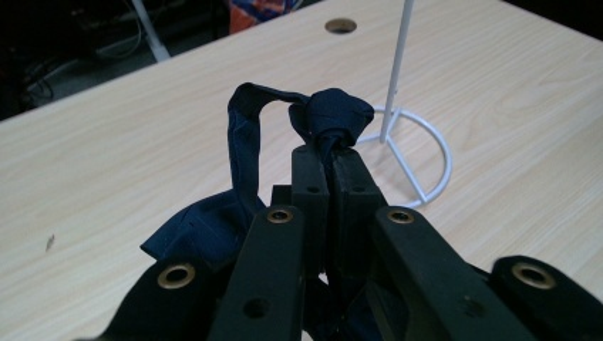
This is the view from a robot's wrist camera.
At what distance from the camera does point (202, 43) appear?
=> 65 inches.
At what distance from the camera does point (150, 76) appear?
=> 17 inches.
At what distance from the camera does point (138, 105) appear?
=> 15 inches.
